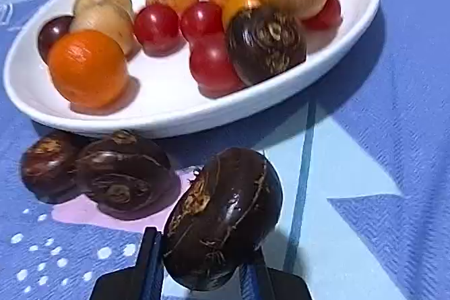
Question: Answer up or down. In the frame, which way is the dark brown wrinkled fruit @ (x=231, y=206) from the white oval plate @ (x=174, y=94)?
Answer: down

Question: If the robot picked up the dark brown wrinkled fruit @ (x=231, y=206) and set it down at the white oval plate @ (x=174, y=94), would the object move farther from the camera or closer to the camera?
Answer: farther

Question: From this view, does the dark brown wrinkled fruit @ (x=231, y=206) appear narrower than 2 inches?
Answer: yes

